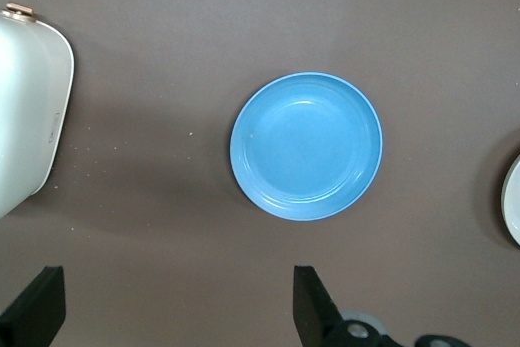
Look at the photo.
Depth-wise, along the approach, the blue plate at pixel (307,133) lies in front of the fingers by 36 centimeters.
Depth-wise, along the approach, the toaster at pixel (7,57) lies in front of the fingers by 19 centimeters.
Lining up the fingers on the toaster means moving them 17 centimeters left and 11 centimeters up.
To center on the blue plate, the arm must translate right.
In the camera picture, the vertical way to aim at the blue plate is up.
